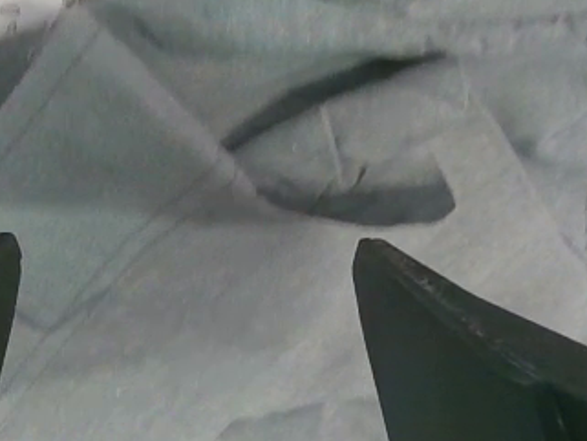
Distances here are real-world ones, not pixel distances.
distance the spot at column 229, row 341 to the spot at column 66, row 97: 8 cm.
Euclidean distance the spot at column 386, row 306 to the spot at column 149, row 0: 10 cm.
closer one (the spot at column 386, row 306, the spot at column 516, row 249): The spot at column 386, row 306.
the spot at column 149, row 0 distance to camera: 17 cm.
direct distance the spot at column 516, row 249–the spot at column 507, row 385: 21 cm.
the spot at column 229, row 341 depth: 20 cm.
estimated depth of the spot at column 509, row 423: 8 cm.
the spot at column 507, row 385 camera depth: 8 cm.
